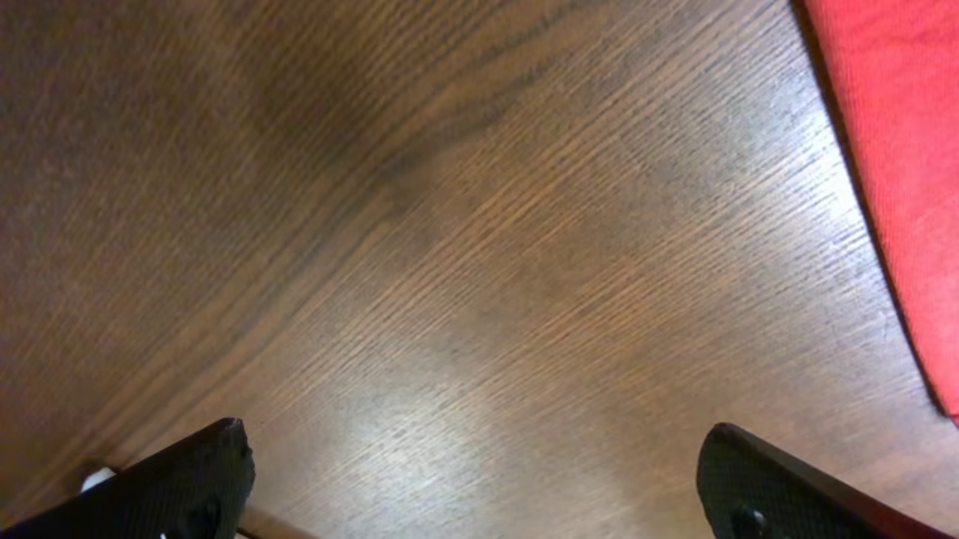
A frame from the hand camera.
[request] I need the offset from my fingertips to the cloth at [887, 38] along my own left/right, up/down and forward/back axes. Round it.
[reply] 11 cm to the right, 7 cm up and 7 cm forward to get there.
